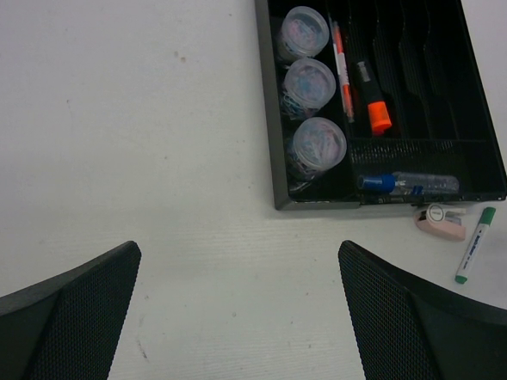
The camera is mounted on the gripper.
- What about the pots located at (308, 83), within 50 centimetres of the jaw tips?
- Yep.
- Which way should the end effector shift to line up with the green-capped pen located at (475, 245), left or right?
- Right.
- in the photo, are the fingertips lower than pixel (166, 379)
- Nope.
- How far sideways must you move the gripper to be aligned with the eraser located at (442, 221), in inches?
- 9.6 inches right.
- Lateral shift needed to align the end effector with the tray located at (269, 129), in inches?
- 1.2 inches right.
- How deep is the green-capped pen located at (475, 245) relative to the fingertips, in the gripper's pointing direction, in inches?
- Around 6.9 inches.
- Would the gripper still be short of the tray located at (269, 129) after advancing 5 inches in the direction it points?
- Yep.
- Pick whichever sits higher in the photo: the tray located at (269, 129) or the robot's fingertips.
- The tray located at (269, 129).
